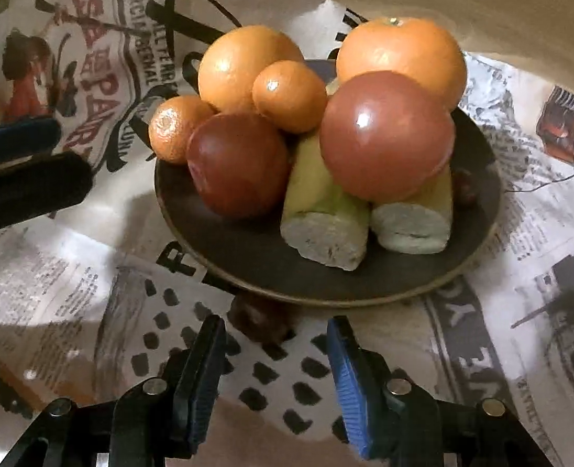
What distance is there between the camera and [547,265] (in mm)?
134

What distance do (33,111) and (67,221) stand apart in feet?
0.618

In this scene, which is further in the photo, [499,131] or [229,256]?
[499,131]

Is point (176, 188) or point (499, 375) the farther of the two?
point (176, 188)

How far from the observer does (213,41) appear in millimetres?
231

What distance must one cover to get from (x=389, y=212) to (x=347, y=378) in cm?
6.6

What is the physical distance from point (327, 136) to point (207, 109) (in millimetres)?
79

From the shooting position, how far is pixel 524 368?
0.355ft

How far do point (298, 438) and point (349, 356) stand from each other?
0.142ft

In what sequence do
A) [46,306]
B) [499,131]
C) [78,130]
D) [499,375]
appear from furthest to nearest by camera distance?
[78,130], [499,131], [46,306], [499,375]

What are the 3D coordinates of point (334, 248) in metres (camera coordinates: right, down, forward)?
(0.018, 0.005, 0.122)

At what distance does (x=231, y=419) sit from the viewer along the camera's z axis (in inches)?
4.21

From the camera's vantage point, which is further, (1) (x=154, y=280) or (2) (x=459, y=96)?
(1) (x=154, y=280)

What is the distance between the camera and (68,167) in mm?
86

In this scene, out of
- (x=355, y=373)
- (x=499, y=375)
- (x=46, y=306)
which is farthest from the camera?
(x=46, y=306)

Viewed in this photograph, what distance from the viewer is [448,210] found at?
0.388 feet

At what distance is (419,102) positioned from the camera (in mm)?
86

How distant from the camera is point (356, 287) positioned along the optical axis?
0.123 metres

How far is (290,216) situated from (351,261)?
0.029 m

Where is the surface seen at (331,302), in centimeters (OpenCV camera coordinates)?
(1.6, 2.5, 11.6)

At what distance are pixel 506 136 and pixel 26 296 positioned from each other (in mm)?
353

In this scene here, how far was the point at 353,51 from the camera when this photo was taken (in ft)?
0.415

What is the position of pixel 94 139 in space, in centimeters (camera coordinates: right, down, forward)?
(-15.5, -7.8, 22.2)
